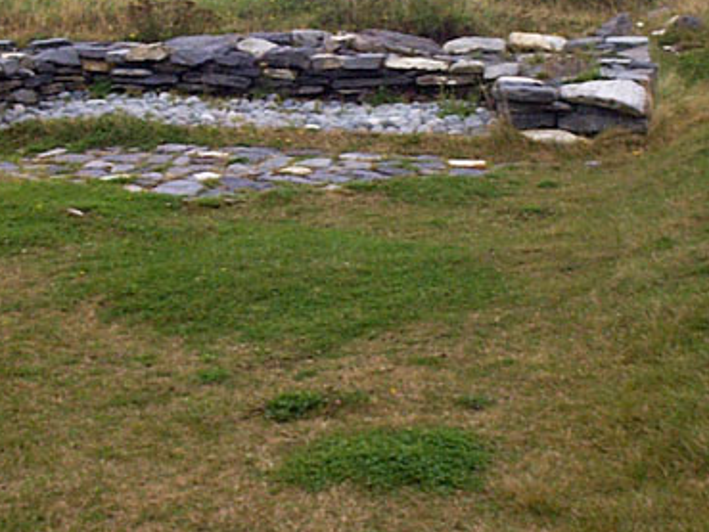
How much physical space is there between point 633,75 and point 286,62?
3.28m

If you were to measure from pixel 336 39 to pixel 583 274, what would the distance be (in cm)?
608

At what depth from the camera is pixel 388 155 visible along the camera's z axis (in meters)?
8.45

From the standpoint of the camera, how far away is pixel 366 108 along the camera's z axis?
32.9 ft

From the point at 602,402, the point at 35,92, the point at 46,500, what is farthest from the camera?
the point at 35,92

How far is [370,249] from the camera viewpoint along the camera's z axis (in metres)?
5.93

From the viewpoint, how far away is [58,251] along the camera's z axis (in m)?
5.68

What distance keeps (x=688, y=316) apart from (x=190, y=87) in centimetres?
748

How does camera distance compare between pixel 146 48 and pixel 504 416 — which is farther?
pixel 146 48

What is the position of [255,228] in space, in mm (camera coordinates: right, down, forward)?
(-593, -225, 6358)

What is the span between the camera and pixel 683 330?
154 inches

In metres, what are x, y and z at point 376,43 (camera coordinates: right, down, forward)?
(0.23, -2.28, 10.76)

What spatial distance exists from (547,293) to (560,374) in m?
1.04

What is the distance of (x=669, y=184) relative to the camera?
6.18 metres

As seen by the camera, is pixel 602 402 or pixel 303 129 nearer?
pixel 602 402

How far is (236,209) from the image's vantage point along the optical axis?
6829 mm

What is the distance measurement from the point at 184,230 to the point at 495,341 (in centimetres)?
235

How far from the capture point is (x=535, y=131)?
28.8 feet

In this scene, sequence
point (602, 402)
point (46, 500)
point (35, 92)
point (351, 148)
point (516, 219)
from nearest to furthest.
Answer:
point (46, 500), point (602, 402), point (516, 219), point (351, 148), point (35, 92)

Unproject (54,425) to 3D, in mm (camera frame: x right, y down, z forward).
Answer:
(-970, 517, 3417)

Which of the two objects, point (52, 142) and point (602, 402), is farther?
point (52, 142)

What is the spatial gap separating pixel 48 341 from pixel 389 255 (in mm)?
2110

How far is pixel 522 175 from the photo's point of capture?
782 centimetres
